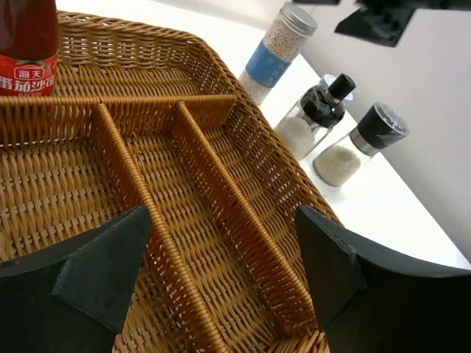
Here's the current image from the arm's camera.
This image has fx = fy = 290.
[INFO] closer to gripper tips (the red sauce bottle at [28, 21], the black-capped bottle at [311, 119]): red sauce bottle
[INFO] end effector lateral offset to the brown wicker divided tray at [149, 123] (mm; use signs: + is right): -81
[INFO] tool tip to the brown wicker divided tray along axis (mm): 161
